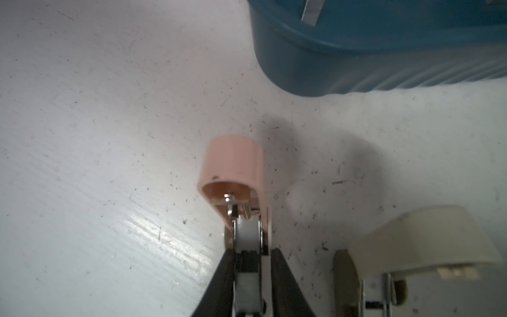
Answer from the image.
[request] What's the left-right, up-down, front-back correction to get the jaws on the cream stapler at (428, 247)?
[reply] right 5.6 centimeters / up 3.8 centimeters / back 2.4 centimeters
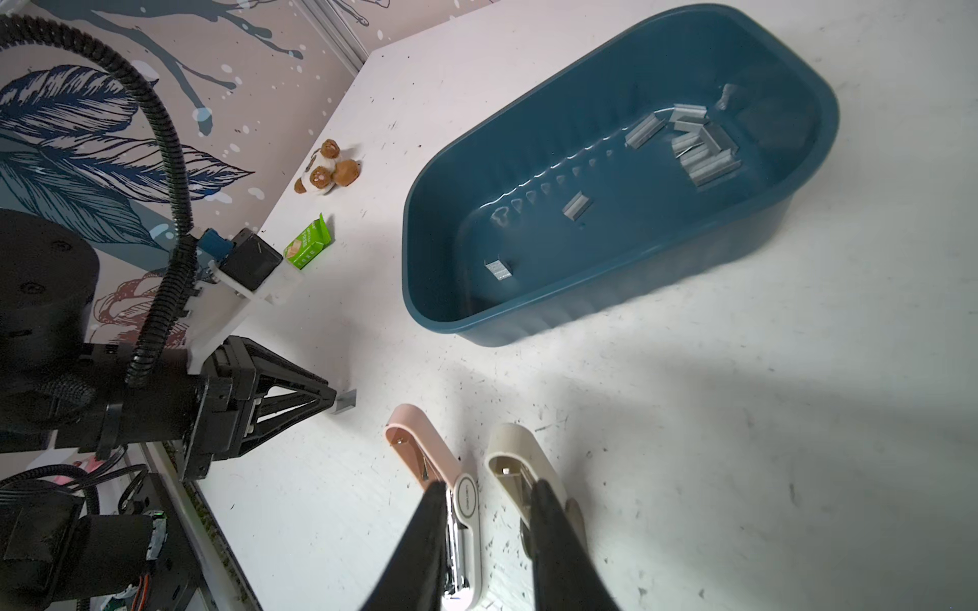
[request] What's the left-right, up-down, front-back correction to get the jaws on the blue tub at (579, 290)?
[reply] right 5.1 centimeters / up 0.9 centimeters / forward 10.3 centimeters
